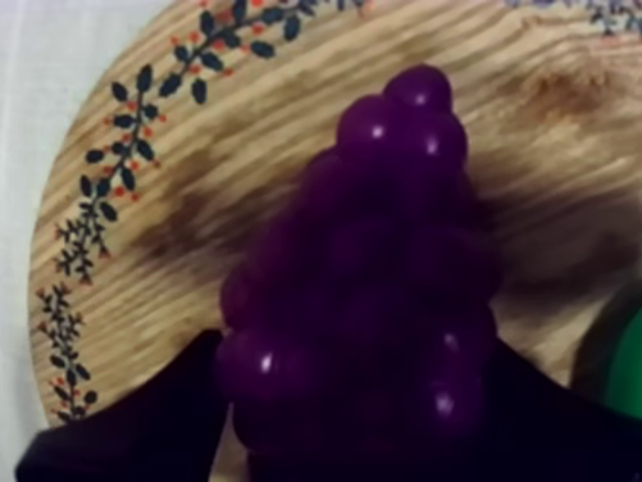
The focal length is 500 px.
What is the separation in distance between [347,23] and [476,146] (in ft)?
0.173

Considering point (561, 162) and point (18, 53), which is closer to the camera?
point (561, 162)

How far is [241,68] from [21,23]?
119mm

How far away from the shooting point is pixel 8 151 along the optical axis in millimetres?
182

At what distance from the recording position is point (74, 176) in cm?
16.1

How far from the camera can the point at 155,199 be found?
0.159 m

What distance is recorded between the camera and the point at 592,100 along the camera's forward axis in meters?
0.126

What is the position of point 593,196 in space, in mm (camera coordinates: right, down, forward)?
(83, -14, 134)

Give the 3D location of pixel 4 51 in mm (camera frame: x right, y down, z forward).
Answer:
(-142, -85, 177)

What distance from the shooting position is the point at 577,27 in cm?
12.1

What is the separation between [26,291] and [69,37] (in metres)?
0.109

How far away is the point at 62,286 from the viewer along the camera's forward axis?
17.1 cm

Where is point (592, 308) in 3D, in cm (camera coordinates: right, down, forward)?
(8.6, 2.1, 13.9)

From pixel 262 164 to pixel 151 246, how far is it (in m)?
0.048

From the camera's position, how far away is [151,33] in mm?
148

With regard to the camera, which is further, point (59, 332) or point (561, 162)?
point (59, 332)

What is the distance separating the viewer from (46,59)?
0.172m

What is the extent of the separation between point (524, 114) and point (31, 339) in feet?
0.660

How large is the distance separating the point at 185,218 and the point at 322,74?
64 millimetres

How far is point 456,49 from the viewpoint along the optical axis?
13.3 cm
